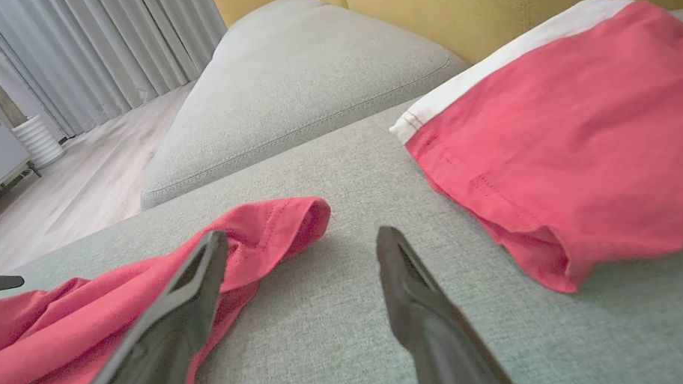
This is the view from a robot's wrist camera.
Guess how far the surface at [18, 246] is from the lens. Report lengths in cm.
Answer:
150.4 centimeters.
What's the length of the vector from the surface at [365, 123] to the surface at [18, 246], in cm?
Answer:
190.8 centimeters.
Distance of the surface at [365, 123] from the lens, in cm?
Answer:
37.6 centimeters.
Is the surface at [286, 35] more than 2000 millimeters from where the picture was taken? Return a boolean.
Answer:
False
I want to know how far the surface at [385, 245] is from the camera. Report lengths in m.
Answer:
0.099 meters.
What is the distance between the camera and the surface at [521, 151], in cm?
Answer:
19.0 centimeters.
